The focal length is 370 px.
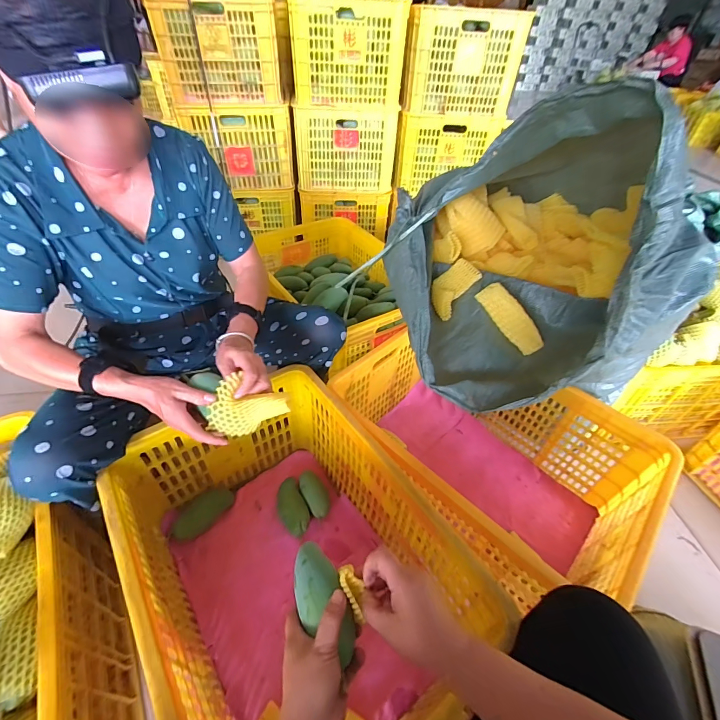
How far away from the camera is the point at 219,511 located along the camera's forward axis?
85.3cm

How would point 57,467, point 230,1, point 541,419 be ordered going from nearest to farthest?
point 57,467
point 541,419
point 230,1

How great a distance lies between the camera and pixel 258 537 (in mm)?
842

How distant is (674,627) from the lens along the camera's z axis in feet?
1.966

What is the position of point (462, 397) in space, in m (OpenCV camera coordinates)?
(0.140, 0.052, 0.501)

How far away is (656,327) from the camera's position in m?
0.651

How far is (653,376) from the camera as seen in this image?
89.5 centimetres

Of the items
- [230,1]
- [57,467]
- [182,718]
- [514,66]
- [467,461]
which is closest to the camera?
[182,718]

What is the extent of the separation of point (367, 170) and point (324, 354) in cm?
114.5

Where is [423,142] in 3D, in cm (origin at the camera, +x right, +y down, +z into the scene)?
(26.6, -91.8, 154.5)

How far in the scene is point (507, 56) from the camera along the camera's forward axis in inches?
54.32

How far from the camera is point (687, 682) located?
1.770 feet

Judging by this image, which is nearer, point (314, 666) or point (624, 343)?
point (314, 666)

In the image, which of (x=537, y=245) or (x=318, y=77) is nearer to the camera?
(x=537, y=245)

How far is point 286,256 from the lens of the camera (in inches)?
54.14

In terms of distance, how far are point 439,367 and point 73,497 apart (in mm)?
604

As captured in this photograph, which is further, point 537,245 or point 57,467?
point 537,245

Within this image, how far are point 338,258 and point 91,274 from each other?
0.974 m

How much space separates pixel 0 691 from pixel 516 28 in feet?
6.824

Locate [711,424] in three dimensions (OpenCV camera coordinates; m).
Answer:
(1.035, 0.191, 1.085)

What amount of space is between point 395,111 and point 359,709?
1818 mm

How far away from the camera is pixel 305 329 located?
0.773m

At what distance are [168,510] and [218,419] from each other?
0.413 meters
